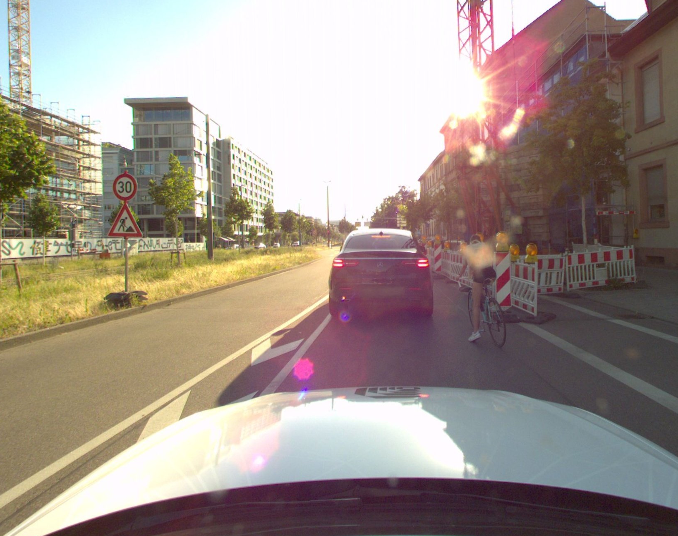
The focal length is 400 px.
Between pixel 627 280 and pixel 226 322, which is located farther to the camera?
pixel 627 280

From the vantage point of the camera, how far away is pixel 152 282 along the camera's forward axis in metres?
13.2

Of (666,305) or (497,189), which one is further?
(497,189)

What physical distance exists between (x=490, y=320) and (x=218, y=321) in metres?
4.93

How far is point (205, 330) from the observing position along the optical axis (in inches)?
286

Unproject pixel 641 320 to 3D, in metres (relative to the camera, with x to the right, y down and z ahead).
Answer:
(5.44, 0.94, 6.73)

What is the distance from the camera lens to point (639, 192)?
13698 millimetres

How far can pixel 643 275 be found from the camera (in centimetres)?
1156

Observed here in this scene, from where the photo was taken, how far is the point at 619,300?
28.0ft

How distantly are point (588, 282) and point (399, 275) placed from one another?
6.12 meters

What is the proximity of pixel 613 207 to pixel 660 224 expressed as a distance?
279cm

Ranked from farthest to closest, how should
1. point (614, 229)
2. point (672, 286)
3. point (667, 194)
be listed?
point (614, 229), point (667, 194), point (672, 286)

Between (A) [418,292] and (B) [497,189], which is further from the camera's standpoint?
(B) [497,189]

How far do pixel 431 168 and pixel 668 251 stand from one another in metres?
48.9

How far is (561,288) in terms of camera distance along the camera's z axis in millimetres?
9746

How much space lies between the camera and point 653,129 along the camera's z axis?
12714 mm

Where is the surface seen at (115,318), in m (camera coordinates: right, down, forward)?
(-4.39, 0.95, 8.69)

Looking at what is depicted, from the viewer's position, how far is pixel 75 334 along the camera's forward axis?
7211 mm

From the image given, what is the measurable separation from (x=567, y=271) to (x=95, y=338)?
10932mm

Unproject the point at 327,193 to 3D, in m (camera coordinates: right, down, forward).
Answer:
(-1.68, -13.66, 73.78)

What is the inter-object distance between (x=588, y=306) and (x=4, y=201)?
15.1 meters

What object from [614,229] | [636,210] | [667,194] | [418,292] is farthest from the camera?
[614,229]

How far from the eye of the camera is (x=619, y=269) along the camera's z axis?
10.2 metres
